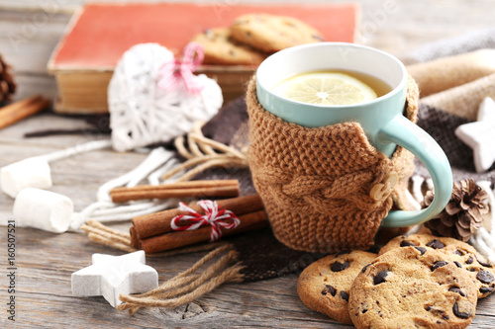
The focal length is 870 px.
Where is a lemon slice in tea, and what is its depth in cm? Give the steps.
Pixel: (325, 89)
Opposite edges: (274, 87), (375, 93)
Size in pixels = √((375 - 274)² + (93 - 87)²) = 101 px
Real size ≈ 5.8 cm
Depth = focal length · real size / size in pixels = 870 · 5.8 / 101 = 50.0 cm
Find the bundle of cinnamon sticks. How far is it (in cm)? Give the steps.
Pixel: (171, 239)
Opposite edges: (131, 238), (263, 210)
Size in pixels = √((263 - 131)² + (238 - 210)²) = 135 px
Real size ≈ 8.1 cm
Depth = focal length · real size / size in pixels = 870 · 8.1 / 135 = 52.2 cm
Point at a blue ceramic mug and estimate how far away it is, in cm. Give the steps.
Pixel: (365, 114)
Opposite edges: (282, 50), (450, 185)
Size in pixels = √((450 - 282)² + (185 - 50)²) = 216 px
Real size ≈ 11.7 cm
Depth = focal length · real size / size in pixels = 870 · 11.7 / 216 = 47.1 cm
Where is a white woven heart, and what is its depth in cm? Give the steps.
Pixel: (153, 102)
Opposite edges: (108, 98), (221, 104)
Size in pixels = √((221 - 108)² + (104 - 98)²) = 113 px
Real size ≈ 8.0 cm
Depth = focal length · real size / size in pixels = 870 · 8.0 / 113 = 61.6 cm
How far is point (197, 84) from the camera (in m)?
0.617
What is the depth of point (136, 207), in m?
0.559
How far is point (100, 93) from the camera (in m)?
0.670
